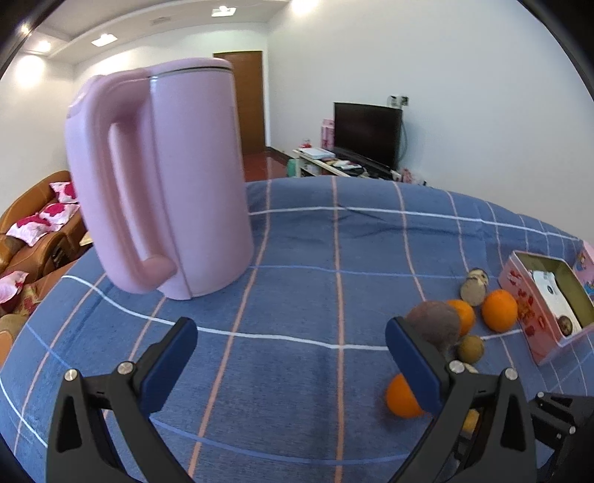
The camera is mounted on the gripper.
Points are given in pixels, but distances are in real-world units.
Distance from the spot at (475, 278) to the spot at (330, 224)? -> around 189 millimetres
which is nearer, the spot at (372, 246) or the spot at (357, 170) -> the spot at (372, 246)
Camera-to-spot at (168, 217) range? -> around 161 millimetres
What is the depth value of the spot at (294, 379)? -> around 145 millimetres
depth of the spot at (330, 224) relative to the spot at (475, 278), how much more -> around 100 millimetres
